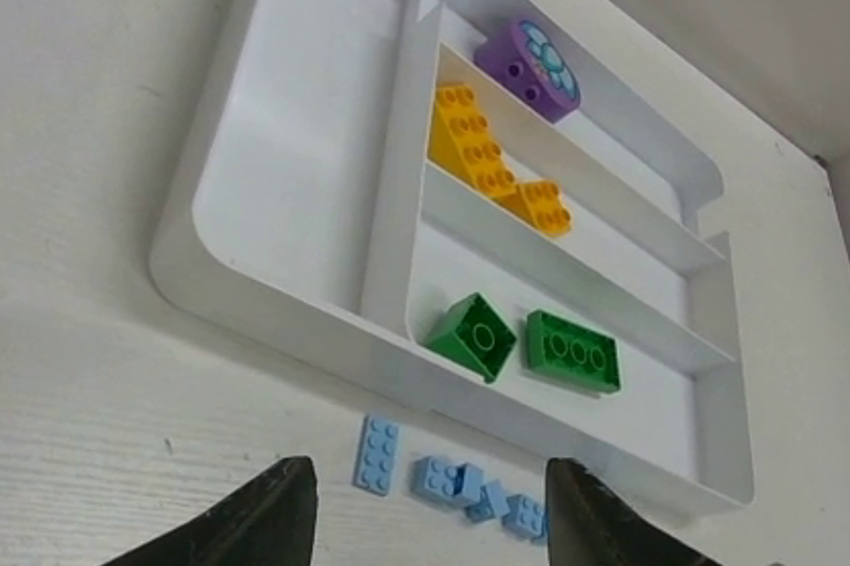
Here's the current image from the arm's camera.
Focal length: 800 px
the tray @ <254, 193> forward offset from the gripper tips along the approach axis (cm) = 20
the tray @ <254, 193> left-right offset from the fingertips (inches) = left by 3
